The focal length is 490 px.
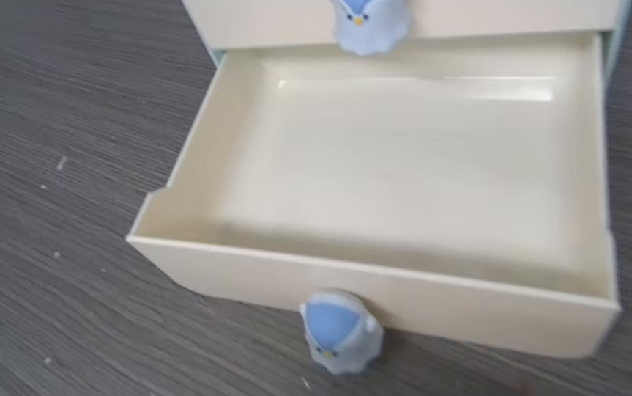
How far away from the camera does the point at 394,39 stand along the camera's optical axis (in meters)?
0.183

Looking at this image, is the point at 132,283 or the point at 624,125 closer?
the point at 624,125

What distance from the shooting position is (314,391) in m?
0.194

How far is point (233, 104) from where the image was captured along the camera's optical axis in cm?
24.6

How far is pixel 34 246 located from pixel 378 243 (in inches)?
7.98

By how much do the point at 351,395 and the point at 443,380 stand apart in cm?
3.5

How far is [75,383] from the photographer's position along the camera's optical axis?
229 millimetres

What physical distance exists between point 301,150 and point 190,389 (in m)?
0.117

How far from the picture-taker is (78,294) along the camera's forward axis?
0.257 m

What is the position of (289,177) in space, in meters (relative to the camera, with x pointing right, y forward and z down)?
(-0.014, 0.248, -0.009)

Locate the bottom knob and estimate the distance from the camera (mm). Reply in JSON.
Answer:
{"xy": [340, 334], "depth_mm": 165}

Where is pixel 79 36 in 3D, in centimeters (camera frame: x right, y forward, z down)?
(-19.4, 40.5, -12.3)

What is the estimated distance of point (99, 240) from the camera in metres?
0.274

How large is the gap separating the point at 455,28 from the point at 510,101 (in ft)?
0.202

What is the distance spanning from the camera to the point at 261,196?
0.246 meters

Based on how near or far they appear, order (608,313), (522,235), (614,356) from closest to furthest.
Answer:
(608,313)
(614,356)
(522,235)

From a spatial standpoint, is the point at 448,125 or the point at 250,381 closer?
the point at 250,381

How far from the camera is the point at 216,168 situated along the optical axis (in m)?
0.238
